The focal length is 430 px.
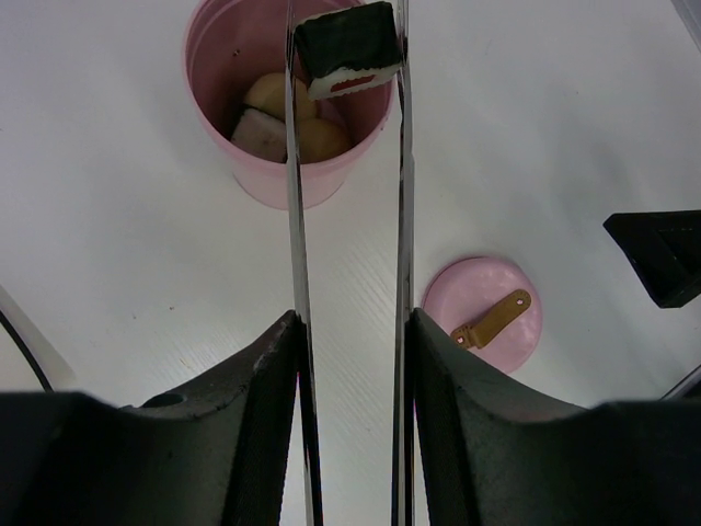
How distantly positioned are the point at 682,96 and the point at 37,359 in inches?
24.82

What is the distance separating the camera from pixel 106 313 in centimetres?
34.1

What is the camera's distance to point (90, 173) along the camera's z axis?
33.8 centimetres

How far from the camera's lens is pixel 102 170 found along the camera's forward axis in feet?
1.114

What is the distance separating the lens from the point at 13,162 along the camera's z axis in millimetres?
330

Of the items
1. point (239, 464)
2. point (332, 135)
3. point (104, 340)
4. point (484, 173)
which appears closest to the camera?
point (239, 464)

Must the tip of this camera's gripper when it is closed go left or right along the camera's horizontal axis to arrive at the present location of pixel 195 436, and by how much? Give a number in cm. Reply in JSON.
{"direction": "left", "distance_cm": 1.9}

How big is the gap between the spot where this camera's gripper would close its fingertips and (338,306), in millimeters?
222

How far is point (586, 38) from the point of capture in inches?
16.02

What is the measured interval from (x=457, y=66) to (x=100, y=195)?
324mm

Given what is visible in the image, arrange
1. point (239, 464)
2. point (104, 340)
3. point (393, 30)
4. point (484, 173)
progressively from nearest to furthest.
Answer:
point (239, 464), point (393, 30), point (104, 340), point (484, 173)

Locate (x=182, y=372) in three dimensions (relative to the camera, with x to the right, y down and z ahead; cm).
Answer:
(-14.3, 8.8, 35.0)

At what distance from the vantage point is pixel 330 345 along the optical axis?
0.369m

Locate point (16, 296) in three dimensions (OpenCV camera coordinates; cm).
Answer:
(-26.4, 2.5, 33.0)

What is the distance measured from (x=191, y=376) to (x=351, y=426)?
0.464 ft

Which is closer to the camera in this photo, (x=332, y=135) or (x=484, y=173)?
(x=332, y=135)

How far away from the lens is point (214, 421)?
61mm

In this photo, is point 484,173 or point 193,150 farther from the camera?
point 484,173

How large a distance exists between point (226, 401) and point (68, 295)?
33.3 centimetres

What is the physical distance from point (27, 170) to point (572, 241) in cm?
46.9

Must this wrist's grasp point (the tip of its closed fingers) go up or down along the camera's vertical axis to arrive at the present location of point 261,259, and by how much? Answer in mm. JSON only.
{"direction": "up", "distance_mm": 23}

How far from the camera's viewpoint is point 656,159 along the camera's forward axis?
41.8 centimetres

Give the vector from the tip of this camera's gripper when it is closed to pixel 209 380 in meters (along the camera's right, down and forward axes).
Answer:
(-0.028, 0.005, -0.062)

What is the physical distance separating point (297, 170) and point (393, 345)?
0.687 ft

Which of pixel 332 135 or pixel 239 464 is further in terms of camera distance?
pixel 332 135

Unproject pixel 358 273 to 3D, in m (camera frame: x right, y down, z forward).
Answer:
(0.002, 0.007, 0.372)

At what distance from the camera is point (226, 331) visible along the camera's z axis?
0.355 meters
